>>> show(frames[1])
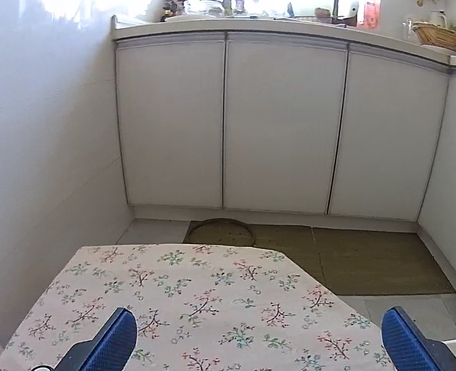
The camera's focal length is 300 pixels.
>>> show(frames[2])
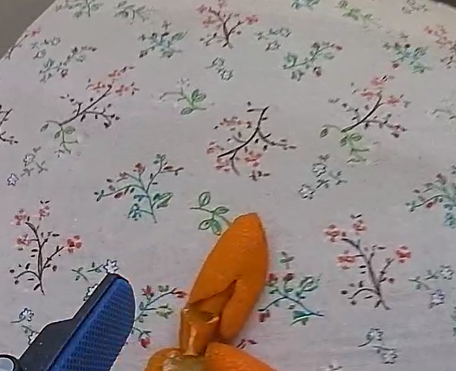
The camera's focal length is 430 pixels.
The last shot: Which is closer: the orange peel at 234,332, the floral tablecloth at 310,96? The orange peel
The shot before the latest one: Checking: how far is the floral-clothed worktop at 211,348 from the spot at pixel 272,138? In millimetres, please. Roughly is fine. Approx. 777 mm
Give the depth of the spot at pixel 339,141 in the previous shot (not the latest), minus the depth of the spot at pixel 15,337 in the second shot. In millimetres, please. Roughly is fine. 787 mm
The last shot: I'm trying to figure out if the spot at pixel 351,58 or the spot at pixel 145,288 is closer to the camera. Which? The spot at pixel 145,288
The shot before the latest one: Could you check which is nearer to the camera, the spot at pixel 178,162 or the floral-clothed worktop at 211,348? The floral-clothed worktop at 211,348
